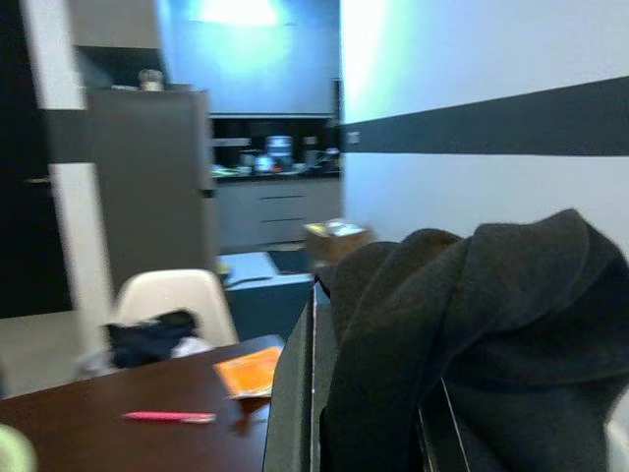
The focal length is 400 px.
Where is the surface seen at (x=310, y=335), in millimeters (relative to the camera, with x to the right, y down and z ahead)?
(-1, 21, 82)

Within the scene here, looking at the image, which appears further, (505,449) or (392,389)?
(505,449)

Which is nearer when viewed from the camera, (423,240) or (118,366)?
(423,240)

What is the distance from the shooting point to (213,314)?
1.222 meters

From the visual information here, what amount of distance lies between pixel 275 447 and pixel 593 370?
0.253ft

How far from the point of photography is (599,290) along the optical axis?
0.285ft

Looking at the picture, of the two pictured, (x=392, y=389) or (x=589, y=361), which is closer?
(x=392, y=389)

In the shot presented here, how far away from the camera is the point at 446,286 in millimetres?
70

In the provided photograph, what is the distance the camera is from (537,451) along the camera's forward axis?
92 mm

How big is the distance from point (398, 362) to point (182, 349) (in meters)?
1.072

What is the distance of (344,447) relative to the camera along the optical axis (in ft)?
0.212

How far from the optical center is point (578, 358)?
0.090m

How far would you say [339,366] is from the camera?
69mm

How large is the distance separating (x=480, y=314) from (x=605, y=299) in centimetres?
4.3

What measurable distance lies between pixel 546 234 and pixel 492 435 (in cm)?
4.5

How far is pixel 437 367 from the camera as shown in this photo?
6.7 cm

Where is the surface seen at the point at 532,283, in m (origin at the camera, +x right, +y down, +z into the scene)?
(0.041, 0.010, 0.075)
